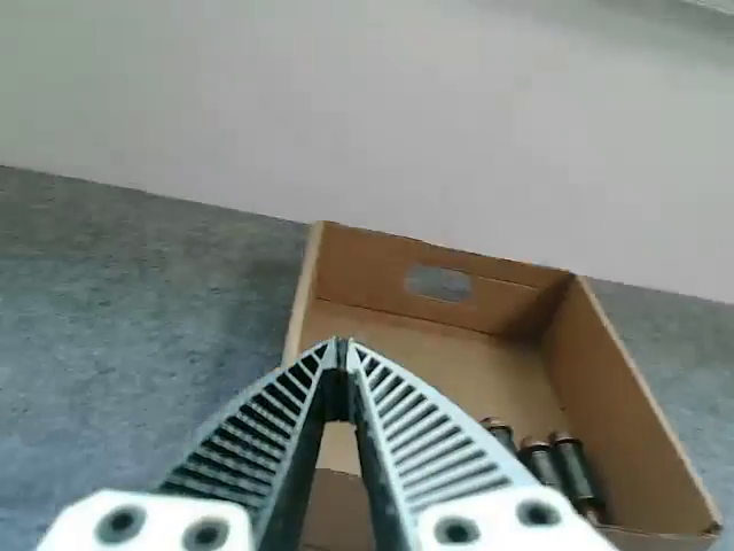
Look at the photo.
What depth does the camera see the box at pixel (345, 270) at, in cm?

36.6 centimeters

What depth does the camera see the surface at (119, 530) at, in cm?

7.0 centimeters

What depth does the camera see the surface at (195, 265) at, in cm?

37.1 centimeters

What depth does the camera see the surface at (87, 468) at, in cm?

23.4 centimeters

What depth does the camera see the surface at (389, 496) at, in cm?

8.4 centimeters

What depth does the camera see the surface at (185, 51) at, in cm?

37.4 centimeters

